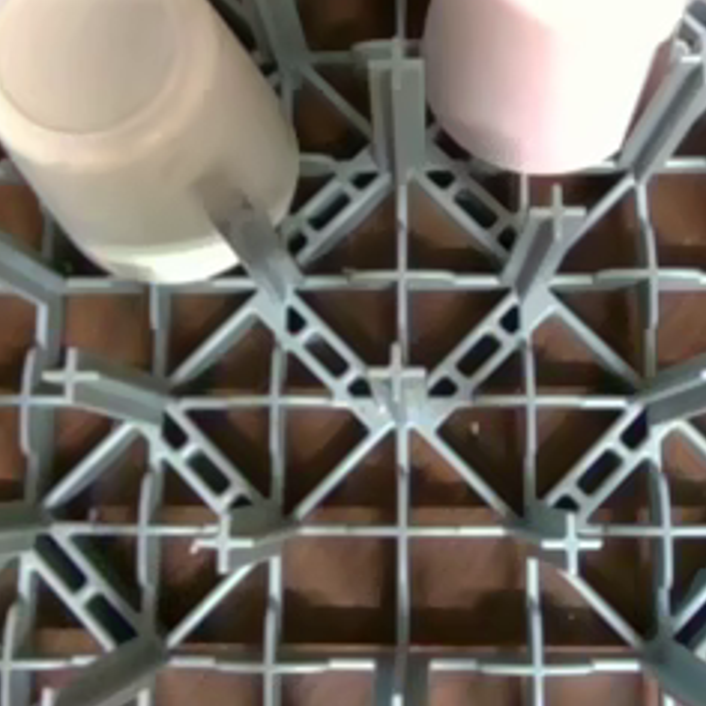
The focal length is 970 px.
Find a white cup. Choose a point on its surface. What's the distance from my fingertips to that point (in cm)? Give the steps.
Where the fingertips would meet: at (384, 645), depth ≈ 9.5 cm
White cup: at (127, 97), depth ≈ 21.8 cm
Forward = object depth − fingertip depth = 21.8 − 9.5 = 12.3 cm
Right of the fingertips ≈ -5.8 cm
Down from the fingertips ≈ -7.8 cm
Straight-line distance = √(forward² + right² + down²) = √(12.3² + (-5.8)² + (-7.8)²) = 15.7 cm
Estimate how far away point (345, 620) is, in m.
0.293
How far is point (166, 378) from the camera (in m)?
0.302
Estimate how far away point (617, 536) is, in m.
0.291
